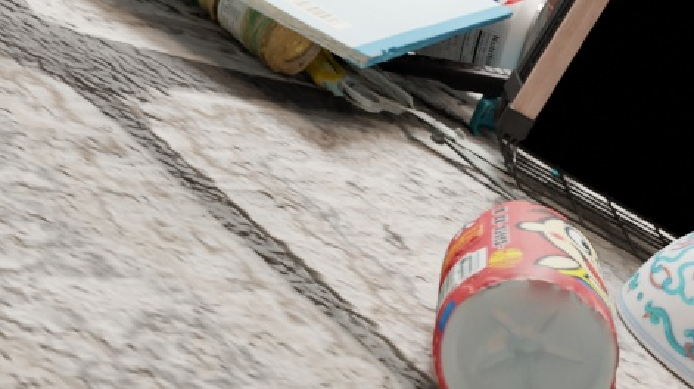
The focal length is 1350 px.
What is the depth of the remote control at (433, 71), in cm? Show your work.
Edge pixels: (373, 65), (504, 92)
Actual size across the view: about 8.4 cm
Apparent size = sqrt((504 - 373)^2 + (92 - 65)^2) = 134 px
Depth = focal length * actual size / apparent size = 1350 * 8.4 / 134 = 84.6 cm
